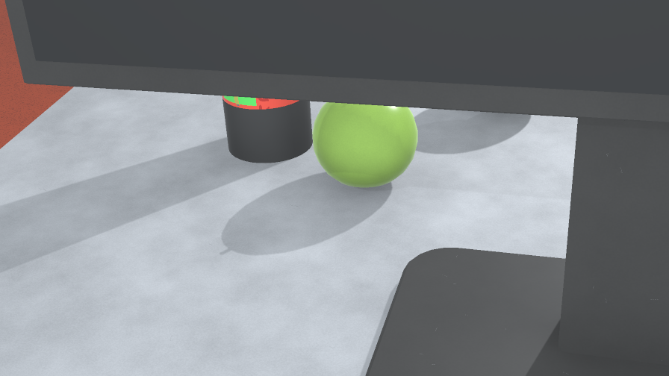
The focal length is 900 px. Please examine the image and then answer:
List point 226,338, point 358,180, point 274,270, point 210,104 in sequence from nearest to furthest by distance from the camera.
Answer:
point 226,338 → point 274,270 → point 358,180 → point 210,104

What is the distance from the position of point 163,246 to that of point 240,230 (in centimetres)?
4.6

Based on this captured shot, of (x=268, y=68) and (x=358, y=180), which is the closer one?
(x=268, y=68)

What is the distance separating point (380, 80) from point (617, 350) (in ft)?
0.536

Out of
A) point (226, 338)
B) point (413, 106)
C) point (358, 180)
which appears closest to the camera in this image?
point (413, 106)

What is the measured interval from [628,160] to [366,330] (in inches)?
6.21

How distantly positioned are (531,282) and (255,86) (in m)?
0.181

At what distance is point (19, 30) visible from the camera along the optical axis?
391mm

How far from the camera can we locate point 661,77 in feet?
1.069

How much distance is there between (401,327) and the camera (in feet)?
1.411

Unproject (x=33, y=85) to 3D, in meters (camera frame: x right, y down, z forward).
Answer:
(-0.839, -0.286, 2.498)

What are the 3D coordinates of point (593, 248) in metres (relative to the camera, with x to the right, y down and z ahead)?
(0.109, 0.025, 0.378)

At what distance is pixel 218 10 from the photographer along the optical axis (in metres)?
0.360

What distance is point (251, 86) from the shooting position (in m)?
0.374

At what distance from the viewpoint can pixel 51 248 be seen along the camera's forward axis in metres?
0.529

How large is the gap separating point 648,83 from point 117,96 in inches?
19.56

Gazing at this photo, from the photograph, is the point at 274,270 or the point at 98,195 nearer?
the point at 274,270

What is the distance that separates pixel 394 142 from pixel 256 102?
10.4cm

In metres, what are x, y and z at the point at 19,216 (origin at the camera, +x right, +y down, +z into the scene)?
(-0.198, 0.018, 0.564)

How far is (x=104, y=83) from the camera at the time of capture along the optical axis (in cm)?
39.3

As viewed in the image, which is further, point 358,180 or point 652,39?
point 358,180

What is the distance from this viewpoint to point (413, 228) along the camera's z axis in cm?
52.7

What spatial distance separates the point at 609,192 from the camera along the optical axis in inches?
14.34
